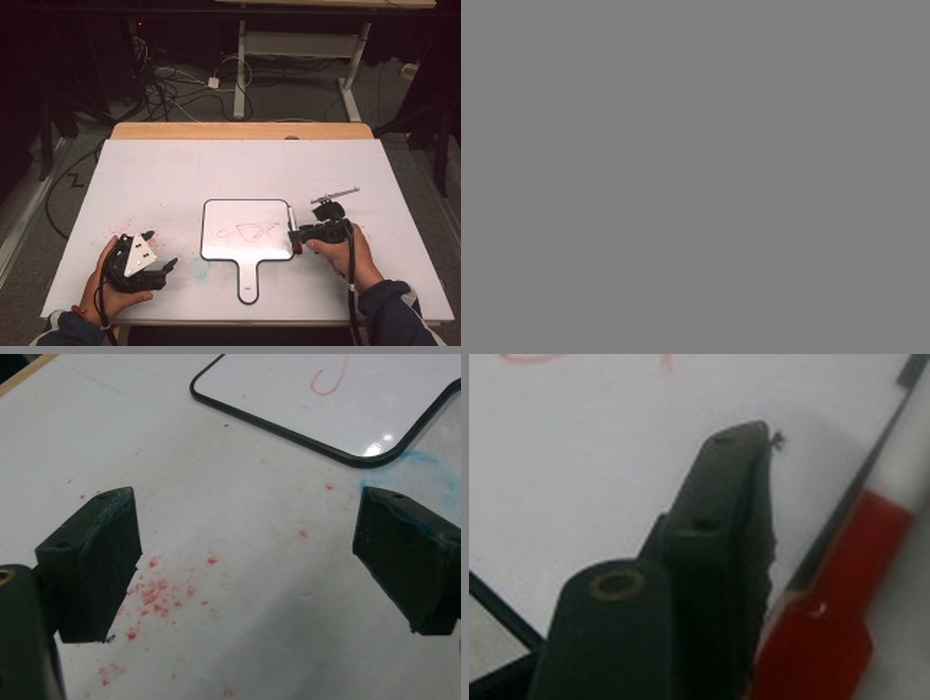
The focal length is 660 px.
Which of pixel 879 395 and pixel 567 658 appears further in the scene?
pixel 879 395

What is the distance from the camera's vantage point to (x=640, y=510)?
135 mm

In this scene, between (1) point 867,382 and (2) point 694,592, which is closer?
(2) point 694,592

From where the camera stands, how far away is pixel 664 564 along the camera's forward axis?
0.076 metres

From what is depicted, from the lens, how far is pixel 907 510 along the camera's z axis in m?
0.104

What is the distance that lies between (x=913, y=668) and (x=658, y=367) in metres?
0.079

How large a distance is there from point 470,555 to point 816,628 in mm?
89

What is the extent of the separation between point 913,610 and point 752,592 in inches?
1.48

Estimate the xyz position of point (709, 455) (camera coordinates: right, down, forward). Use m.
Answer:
(0.002, -0.010, 0.091)

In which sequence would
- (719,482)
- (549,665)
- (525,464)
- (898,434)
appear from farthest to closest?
(525,464)
(898,434)
(719,482)
(549,665)

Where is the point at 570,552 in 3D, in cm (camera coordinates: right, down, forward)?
(-2.5, 0.5, 14.1)

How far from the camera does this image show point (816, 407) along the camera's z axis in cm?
12.1

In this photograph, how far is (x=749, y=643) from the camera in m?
0.082

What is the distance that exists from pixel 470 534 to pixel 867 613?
8.9cm

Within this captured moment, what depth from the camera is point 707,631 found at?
0.077 metres

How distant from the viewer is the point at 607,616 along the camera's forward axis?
0.069m

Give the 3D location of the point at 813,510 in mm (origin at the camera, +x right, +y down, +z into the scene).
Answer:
(21, -3, 117)

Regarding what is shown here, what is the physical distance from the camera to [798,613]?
0.094 meters

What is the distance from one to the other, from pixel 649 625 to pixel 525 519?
0.290 ft

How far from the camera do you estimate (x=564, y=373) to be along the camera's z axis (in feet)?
0.497

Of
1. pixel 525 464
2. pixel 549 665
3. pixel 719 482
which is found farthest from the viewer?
pixel 525 464

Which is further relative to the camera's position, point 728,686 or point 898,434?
point 898,434

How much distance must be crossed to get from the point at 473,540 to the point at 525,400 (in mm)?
32
